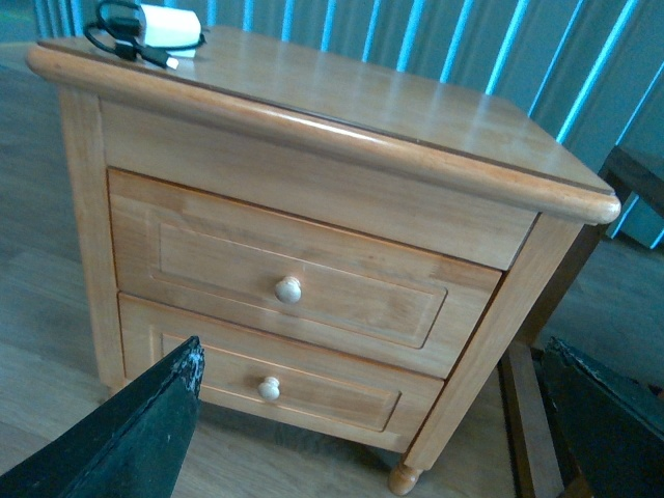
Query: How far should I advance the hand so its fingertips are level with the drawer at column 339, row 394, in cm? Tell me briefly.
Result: About 26.1 cm.
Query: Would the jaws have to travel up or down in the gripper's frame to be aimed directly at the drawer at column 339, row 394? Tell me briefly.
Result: Move the gripper down.
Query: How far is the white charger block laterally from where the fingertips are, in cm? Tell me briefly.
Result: For the white charger block: 14.4 cm to the left.
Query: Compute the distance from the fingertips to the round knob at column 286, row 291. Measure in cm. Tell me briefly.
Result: roughly 29.6 cm
